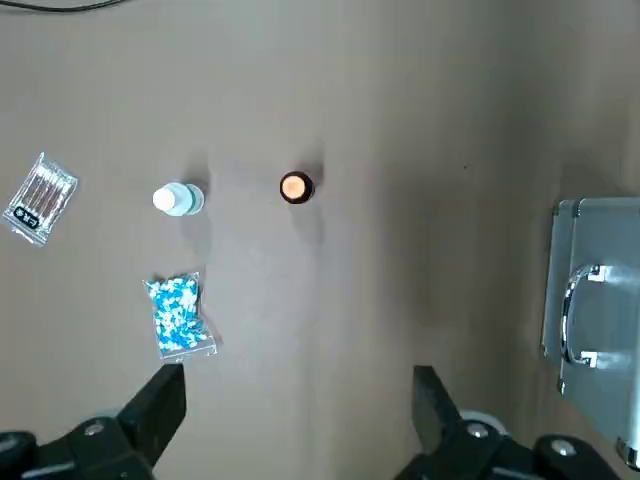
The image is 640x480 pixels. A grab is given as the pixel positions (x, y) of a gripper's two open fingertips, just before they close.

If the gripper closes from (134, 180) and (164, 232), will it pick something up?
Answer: No

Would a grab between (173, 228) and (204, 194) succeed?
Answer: No

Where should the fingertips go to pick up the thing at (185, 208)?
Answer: [[177, 176], [178, 221]]

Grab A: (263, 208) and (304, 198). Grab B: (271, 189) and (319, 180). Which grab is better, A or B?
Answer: B

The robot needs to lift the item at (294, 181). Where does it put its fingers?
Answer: [[274, 192], [317, 186]]

